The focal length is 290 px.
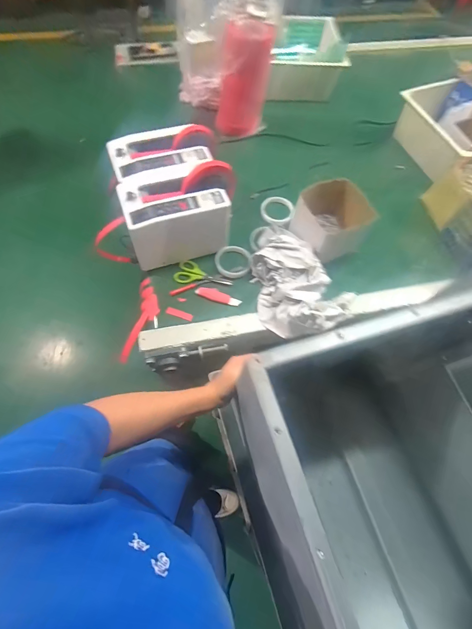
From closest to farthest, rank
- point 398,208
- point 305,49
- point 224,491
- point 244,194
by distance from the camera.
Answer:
point 244,194 → point 398,208 → point 305,49 → point 224,491

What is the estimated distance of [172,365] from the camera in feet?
2.038

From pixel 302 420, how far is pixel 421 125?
0.865 meters

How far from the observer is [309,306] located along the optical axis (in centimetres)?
58.8

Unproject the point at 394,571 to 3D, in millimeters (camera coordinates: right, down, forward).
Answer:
(262, 426, 482)

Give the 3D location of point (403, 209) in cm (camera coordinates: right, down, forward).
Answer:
(48.3, -30.3, 85.3)

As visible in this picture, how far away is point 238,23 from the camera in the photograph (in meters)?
0.676

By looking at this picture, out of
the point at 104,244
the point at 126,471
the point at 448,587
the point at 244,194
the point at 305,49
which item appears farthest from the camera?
the point at 305,49

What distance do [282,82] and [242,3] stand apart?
0.318 m

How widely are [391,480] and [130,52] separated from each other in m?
1.470

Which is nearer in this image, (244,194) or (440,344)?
(440,344)

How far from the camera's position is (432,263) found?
78.6 centimetres

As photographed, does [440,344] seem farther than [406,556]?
No

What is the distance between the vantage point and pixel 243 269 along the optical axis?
2.268 feet

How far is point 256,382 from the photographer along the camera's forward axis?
288 millimetres

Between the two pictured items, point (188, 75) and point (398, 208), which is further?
point (188, 75)

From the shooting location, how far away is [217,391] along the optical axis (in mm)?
412

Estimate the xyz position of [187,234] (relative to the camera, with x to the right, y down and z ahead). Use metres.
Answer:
(-0.103, -0.165, 0.604)

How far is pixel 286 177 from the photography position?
0.894 meters

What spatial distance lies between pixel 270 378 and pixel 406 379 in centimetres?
34.3

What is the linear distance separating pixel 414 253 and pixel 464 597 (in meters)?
0.740

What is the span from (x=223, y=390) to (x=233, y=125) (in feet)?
2.602

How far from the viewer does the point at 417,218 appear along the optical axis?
82.7cm
